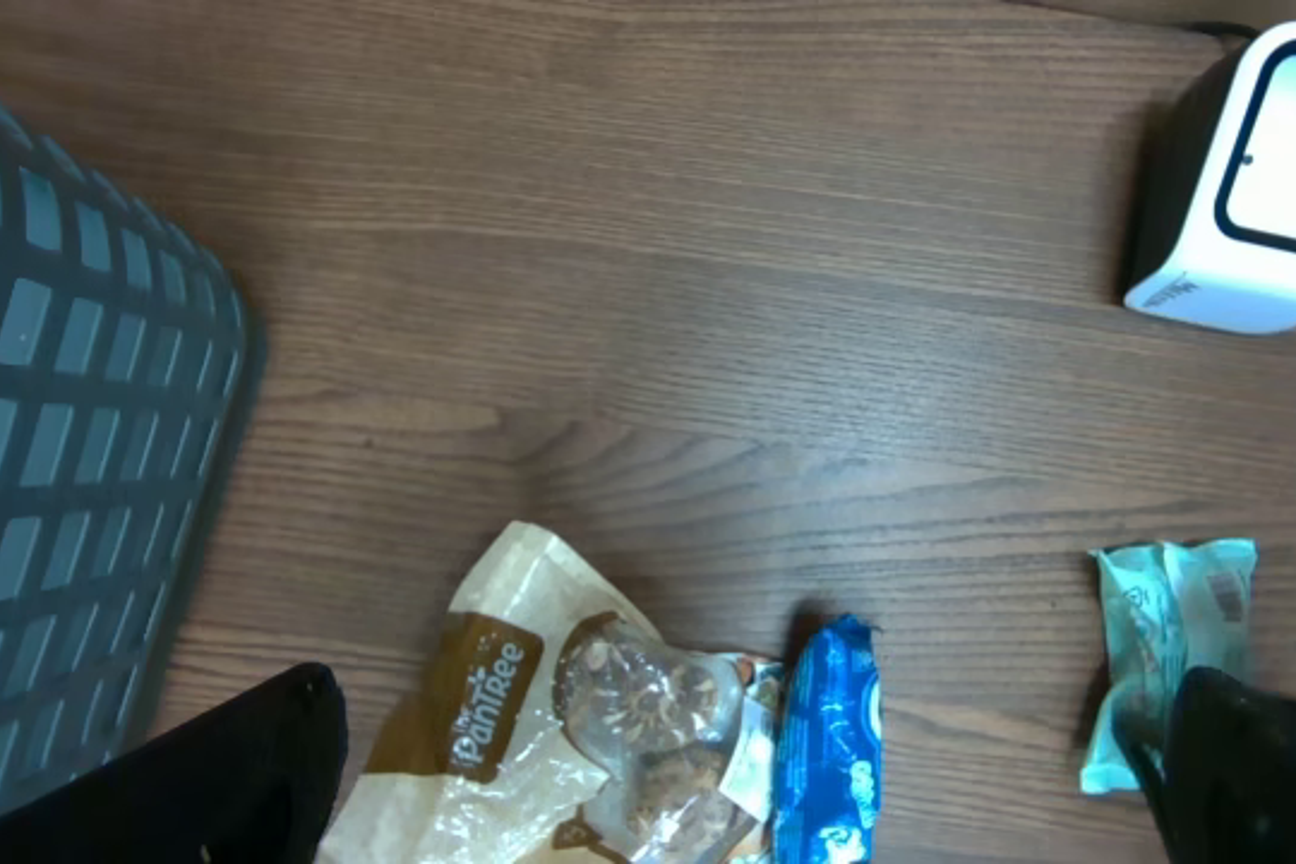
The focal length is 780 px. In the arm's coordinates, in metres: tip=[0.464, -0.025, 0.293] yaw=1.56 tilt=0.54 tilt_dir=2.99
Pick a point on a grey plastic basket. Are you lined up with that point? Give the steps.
Grey plastic basket: pixel (114, 332)
Where the gripper would land: (693, 546)
Offset right in the image ≈ -0.205 m
Offset up in the image ≈ 0.081 m
Image right, in the arm's axes = (cos(yaw), sin(yaw)) = (cos(1.56), sin(1.56)) = (0.011, 1.000)
Image up, in the arm's axes = (-sin(yaw), cos(yaw)) = (-1.000, 0.011)
Move = offset right * image right + offset up * image up = -0.205 * (0.011, 1.000) + 0.081 * (-1.000, 0.011) = (-0.083, -0.204) m
New position = tip + move = (0.464, -0.025) + (-0.083, -0.204) = (0.381, -0.229) m
Length of the move = sqrt((-0.083)^2 + (-0.204)^2) = 0.220 m
Lined up (within 0.02 m)? 0.220 >= 0.02, so no
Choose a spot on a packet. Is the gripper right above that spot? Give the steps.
Packet: pixel (574, 752)
Where the gripper would land: (693, 546)
Offset right in the image ≈ -0.052 m
Offset up in the image ≈ -0.090 m
Image right, in the arm's axes = (cos(yaw), sin(yaw)) = (cos(1.56), sin(1.56)) = (0.011, 1.000)
Image up, in the arm's axes = (-sin(yaw), cos(yaw)) = (-1.000, 0.011)
Move = offset right * image right + offset up * image up = -0.052 * (0.011, 1.000) + (-0.090) * (-1.000, 0.011) = (0.089, -0.053) m
New position = tip + move = (0.464, -0.025) + (0.089, -0.053) = (0.553, -0.078) m
Length of the move = sqrt(0.089^2 + (-0.053)^2) = 0.104 m
Lined up (within 0.02 m)? 0.104 >= 0.02, so no
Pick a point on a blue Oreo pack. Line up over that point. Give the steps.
Blue Oreo pack: pixel (829, 740)
Where the gripper would land: (693, 546)
Offset right in the image ≈ 0.061 m
Offset up in the image ≈ -0.083 m
Image right, in the arm's axes = (cos(yaw), sin(yaw)) = (cos(1.56), sin(1.56)) = (0.011, 1.000)
Image up, in the arm's axes = (-sin(yaw), cos(yaw)) = (-1.000, 0.011)
Move = offset right * image right + offset up * image up = 0.061 * (0.011, 1.000) + (-0.083) * (-1.000, 0.011) = (0.084, 0.060) m
New position = tip + move = (0.464, -0.025) + (0.084, 0.060) = (0.548, 0.035) m
Length of the move = sqrt(0.084^2 + 0.060^2) = 0.103 m
Lined up before the move (within 0.02 m)? 0.103 >= 0.02, so no
